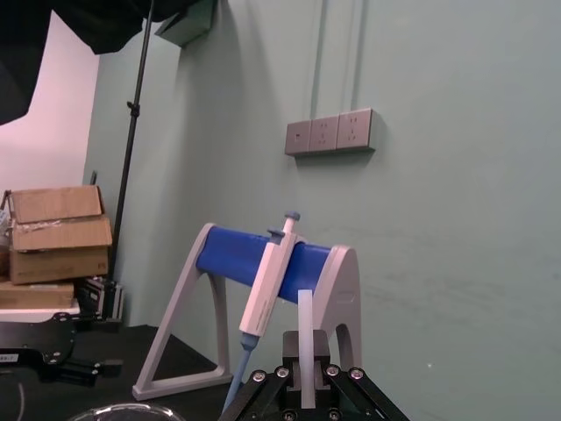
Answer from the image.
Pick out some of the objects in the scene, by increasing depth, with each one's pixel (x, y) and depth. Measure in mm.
blue and white pipette stand: [281, 265], 389 mm
grey wall socket: [351, 131], 803 mm
black softbox: [104, 25], 1169 mm
cardboard box: [46, 296], 1550 mm
cardboard box: [56, 234], 1600 mm

